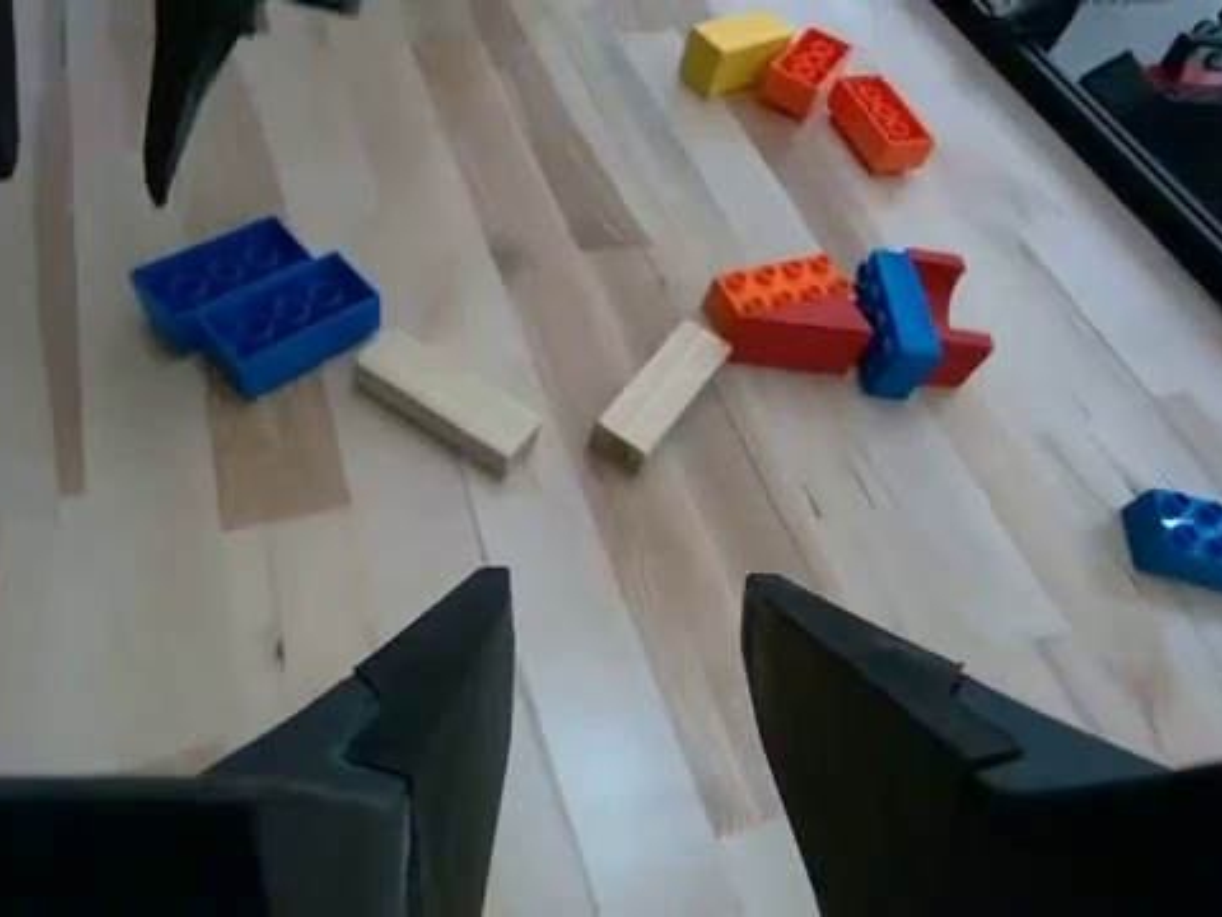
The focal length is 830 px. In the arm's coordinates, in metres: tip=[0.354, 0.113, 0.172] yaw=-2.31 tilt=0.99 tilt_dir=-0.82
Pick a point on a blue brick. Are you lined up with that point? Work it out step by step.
Blue brick: pixel (306, 317)
Going straight down, the gripper lands at: (519, 854)
Error right in the image ≈ -0.094 m
Error up in the image ≈ 0.188 m
Image right, in the arm's axes = (cos(yaw), sin(yaw)) = (cos(-2.31), sin(-2.31)) = (-0.674, -0.739)
Image up, in the arm's axes = (-sin(yaw), cos(yaw)) = (0.739, -0.674)
Move = error right · image right + error up · image up = -0.094 · (-0.674, -0.739) + 0.188 · (0.739, -0.674) = (0.202, -0.057) m
Goal = tip + move = (0.354, 0.113) + (0.202, -0.057) = (0.556, 0.056) m
Length of the move = √(0.202² + (-0.057)²) = 0.210 m
Lined up (within 0.02 m)? 0.210 ≥ 0.02, so no
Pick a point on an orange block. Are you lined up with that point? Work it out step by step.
Orange block: pixel (879, 126)
Going straight down, the gripper lands at: (519, 854)
Error right in the image ≈ 0.190 m
Error up in the image ≈ 0.379 m
Image right, in the arm's axes = (cos(yaw), sin(yaw)) = (cos(-2.31), sin(-2.31)) = (-0.674, -0.739)
Image up, in the arm's axes = (-sin(yaw), cos(yaw)) = (0.739, -0.674)
Move = error right · image right + error up · image up = 0.190 · (-0.674, -0.739) + 0.379 · (0.739, -0.674) = (0.152, -0.396) m
Goal = tip + move = (0.354, 0.113) + (0.152, -0.396) = (0.506, -0.283) m
Length of the move = √(0.152² + (-0.396)²) = 0.424 m
Lined up (within 0.02 m)? 0.424 ≥ 0.02, so no
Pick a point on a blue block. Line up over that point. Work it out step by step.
Blue block: pixel (1207, 543)
Going straight down, the gripper lands at: (519, 854)
Error right in the image ≈ 0.281 m
Error up in the image ≈ 0.122 m
Image right, in the arm's axes = (cos(yaw), sin(yaw)) = (cos(-2.31), sin(-2.31)) = (-0.674, -0.739)
Image up, in the arm's axes = (-sin(yaw), cos(yaw)) = (0.739, -0.674)
Move = error right · image right + error up · image up = 0.281 · (-0.674, -0.739) + 0.122 · (0.739, -0.674) = (-0.099, -0.290) m
Goal = tip + move = (0.354, 0.113) + (-0.099, -0.290) = (0.255, -0.177) m
Length of the move = √((-0.099)² + (-0.290)²) = 0.306 m
Lined up already (within 0.02 m)? 0.306 ≥ 0.02, so no
